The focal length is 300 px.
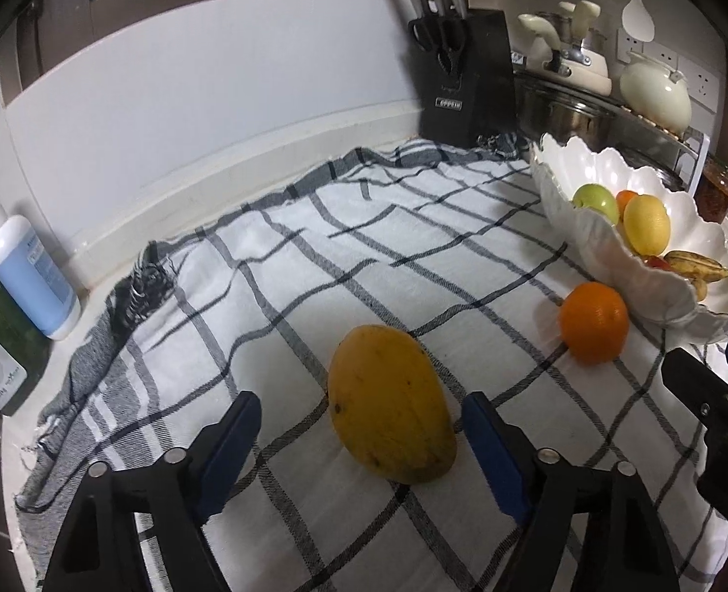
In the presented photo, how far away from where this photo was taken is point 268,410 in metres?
0.14

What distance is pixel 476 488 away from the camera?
107 mm

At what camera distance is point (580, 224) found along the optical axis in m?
0.15

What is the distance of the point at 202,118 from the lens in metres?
0.25

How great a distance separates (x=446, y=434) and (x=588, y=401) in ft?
0.31

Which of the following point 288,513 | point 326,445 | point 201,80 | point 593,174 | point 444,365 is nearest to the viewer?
point 288,513

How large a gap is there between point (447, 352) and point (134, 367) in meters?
0.20

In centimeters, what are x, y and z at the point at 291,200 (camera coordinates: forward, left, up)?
(28.7, 7.2, 9.7)

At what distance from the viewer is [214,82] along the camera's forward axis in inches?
9.13

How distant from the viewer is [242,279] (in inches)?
8.13

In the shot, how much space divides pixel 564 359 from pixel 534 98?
50.6 centimetres

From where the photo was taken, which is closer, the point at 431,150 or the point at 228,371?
the point at 228,371

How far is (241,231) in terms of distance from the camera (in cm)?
23.5

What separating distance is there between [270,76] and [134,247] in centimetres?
24.3

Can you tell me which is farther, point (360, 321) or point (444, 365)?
point (360, 321)

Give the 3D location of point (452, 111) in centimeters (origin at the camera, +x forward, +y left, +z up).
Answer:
(34.8, -12.1, 25.4)

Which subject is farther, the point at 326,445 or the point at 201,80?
the point at 201,80

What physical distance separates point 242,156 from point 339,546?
1.160 feet

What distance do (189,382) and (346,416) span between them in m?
0.11

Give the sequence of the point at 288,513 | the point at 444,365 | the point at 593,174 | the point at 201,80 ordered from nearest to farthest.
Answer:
the point at 288,513, the point at 444,365, the point at 201,80, the point at 593,174

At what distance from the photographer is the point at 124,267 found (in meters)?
0.25

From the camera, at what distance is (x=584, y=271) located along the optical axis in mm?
199

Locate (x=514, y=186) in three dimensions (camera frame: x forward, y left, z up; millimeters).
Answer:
(298, -170, 126)
